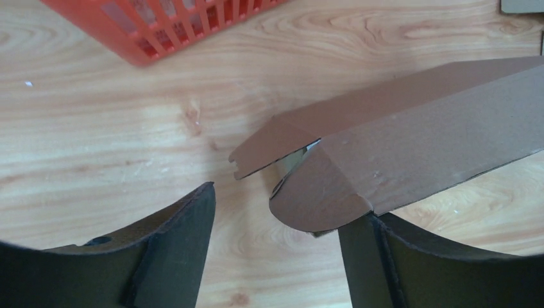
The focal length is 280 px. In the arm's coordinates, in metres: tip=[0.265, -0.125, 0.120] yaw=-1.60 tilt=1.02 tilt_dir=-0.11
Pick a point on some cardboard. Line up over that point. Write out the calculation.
Cardboard: at (422, 131)
Going straight down, the gripper lands at: (257, 190)
Gap right in the image ≈ 0.059 m
Gap up in the image ≈ 0.026 m
Image right, in the arm's axes = (cos(yaw), sin(yaw)) = (cos(-1.60), sin(-1.60)) = (-0.029, -1.000)
Image up, in the arm's axes = (-sin(yaw), cos(yaw)) = (1.000, -0.029)
Move = gap right * image right + gap up * image up = 0.059 * (-0.029, -1.000) + 0.026 * (1.000, -0.029) = (0.024, -0.060) m
Goal = tip + move = (0.265, -0.125) + (0.024, -0.060) = (0.289, -0.185) m
Length of the move = sqrt(0.024^2 + (-0.060)^2) = 0.065 m
Lined up before moving (within 0.02 m)? 0.065 >= 0.02, so no
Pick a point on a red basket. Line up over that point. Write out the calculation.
Red basket: at (144, 28)
Going straight down, the gripper lands at: (257, 190)
Gap right in the image ≈ -0.085 m
Gap up in the image ≈ 0.108 m
Image right, in the arm's axes = (cos(yaw), sin(yaw)) = (cos(-1.60), sin(-1.60)) = (-0.029, -1.000)
Image up, in the arm's axes = (-sin(yaw), cos(yaw)) = (1.000, -0.029)
Move = gap right * image right + gap up * image up = -0.085 * (-0.029, -1.000) + 0.108 * (1.000, -0.029) = (0.110, 0.082) m
Goal = tip + move = (0.265, -0.125) + (0.110, 0.082) = (0.375, -0.043) m
Length of the move = sqrt(0.110^2 + 0.082^2) = 0.137 m
Lined up before moving (within 0.02 m)? 0.137 >= 0.02, so no
